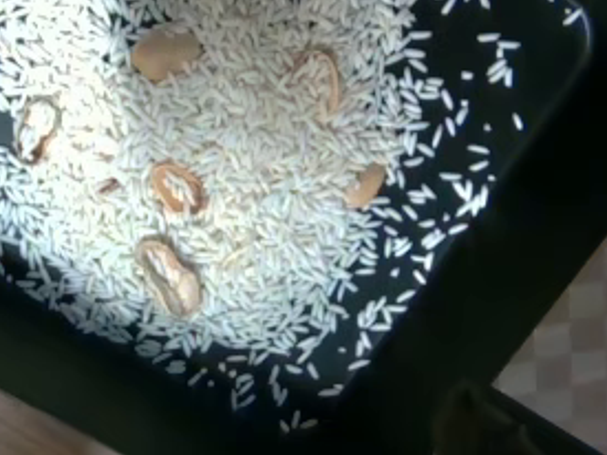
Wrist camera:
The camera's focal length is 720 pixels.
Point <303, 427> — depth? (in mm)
Roughly 249 mm
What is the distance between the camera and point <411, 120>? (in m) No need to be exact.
Roughly 0.23 m
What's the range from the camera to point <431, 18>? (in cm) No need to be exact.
Roughly 22 cm
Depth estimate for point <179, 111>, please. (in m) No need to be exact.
Roughly 0.20 m
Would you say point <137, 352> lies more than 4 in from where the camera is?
Yes
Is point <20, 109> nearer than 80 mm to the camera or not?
No
